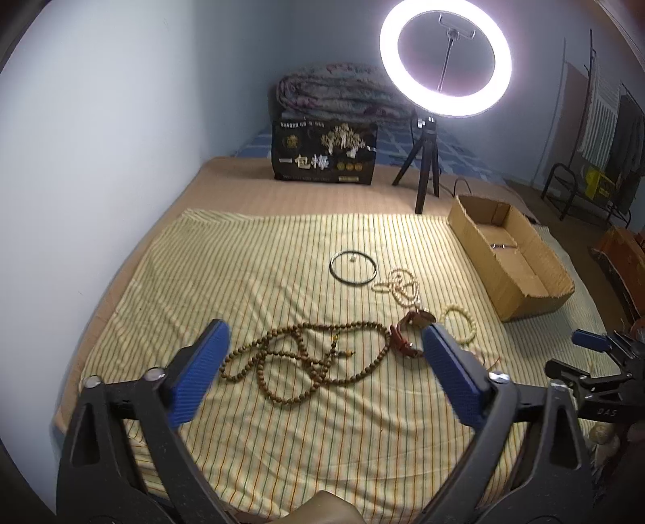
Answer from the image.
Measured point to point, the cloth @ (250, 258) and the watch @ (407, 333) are 0.247 metres apart.
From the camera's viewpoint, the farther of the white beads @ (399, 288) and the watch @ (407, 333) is the white beads.
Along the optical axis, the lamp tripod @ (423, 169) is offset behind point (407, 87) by 0.095 metres.
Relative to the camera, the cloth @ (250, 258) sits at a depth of 0.367 metres.
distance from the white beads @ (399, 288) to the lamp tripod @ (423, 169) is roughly 0.281 metres
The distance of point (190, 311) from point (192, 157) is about 0.445 metres.
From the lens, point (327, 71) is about 0.949 metres away.
